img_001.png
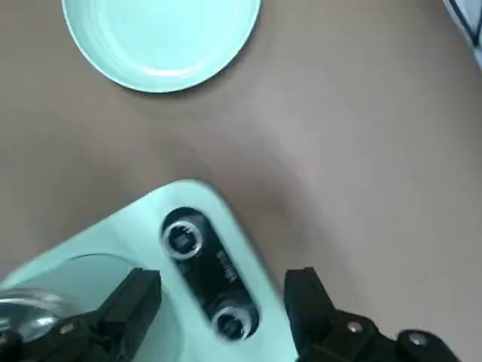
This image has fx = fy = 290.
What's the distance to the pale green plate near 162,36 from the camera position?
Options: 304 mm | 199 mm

304 mm

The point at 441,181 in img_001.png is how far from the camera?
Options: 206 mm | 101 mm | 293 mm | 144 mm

293 mm

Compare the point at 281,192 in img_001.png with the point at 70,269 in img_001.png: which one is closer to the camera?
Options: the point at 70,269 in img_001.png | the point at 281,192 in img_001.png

the point at 70,269 in img_001.png

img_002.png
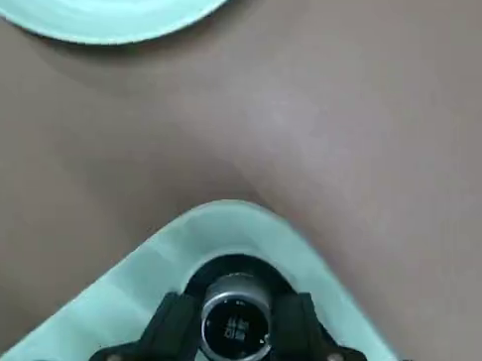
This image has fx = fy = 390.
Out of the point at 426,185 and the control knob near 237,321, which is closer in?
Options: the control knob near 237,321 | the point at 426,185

the control knob near 237,321

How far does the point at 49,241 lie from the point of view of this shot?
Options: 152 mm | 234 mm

234 mm

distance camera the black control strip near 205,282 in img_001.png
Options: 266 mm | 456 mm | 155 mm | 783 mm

266 mm

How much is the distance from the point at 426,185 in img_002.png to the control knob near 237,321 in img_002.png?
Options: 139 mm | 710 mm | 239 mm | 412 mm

139 mm

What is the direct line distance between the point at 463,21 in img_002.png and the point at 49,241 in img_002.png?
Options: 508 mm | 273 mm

273 mm

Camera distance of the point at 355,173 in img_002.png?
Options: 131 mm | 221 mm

221 mm

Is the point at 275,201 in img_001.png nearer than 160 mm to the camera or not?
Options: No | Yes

No

